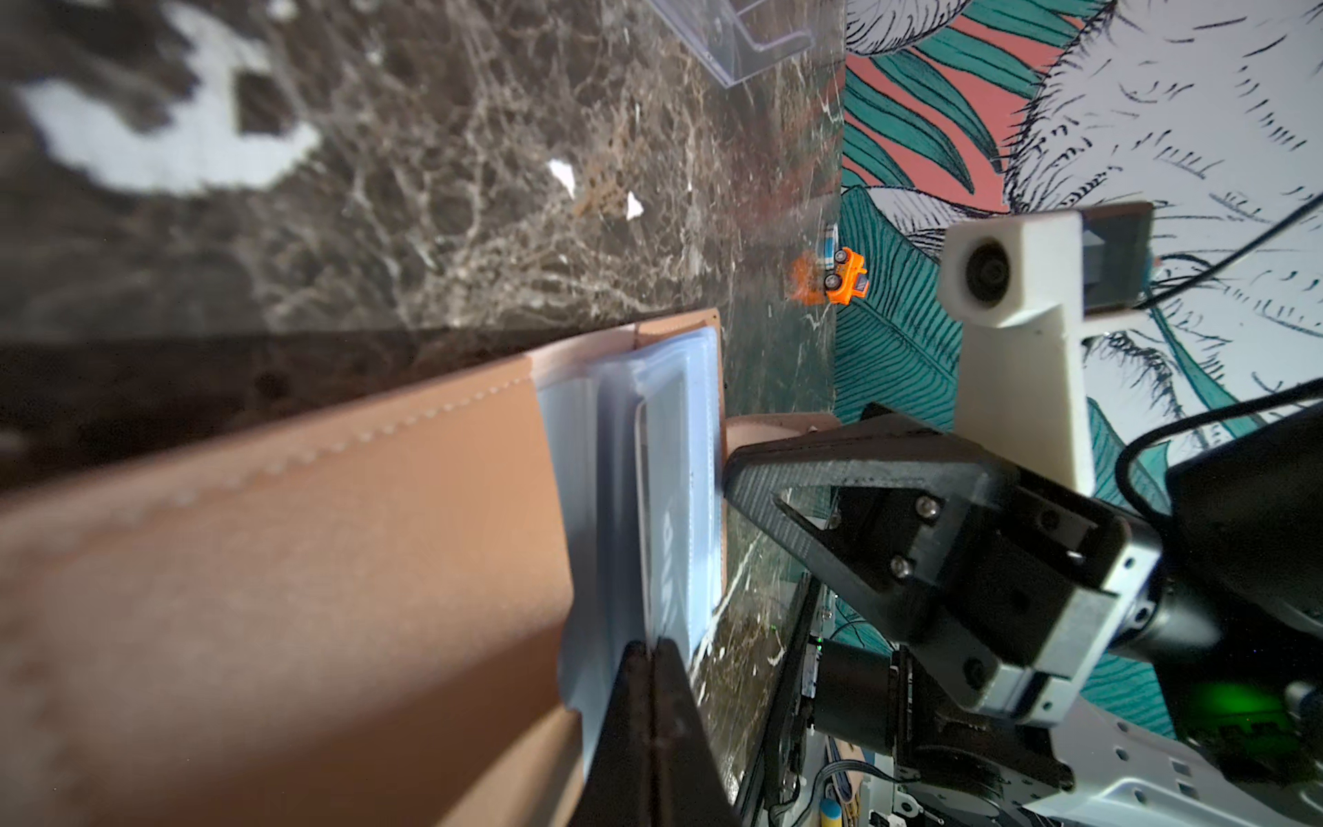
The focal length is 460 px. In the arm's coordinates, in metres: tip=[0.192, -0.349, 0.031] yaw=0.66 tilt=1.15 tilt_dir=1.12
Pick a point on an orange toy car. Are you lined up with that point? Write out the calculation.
Orange toy car: at (847, 280)
Going straight down, the gripper lands at: (603, 649)
Error right in the picture ~ 0.378 m
Error up in the picture ~ 0.135 m
Picture right, in the arm's axes = (cos(yaw), sin(yaw)) = (cos(0.66), sin(0.66)) = (0.790, 0.613)
Picture up, in the arm's axes = (-sin(yaw), cos(yaw)) = (-0.613, 0.790)
Move = error right * picture right + error up * picture up = 0.378 * (0.790, 0.613) + 0.135 * (-0.613, 0.790) = (0.216, 0.338) m
Goal = tip + move = (0.192, -0.349) + (0.216, 0.338) = (0.408, -0.011) m
Distance to move = sqrt(0.216**2 + 0.338**2) = 0.401 m
Lined up (within 0.02 m)? 0.401 >= 0.02, so no
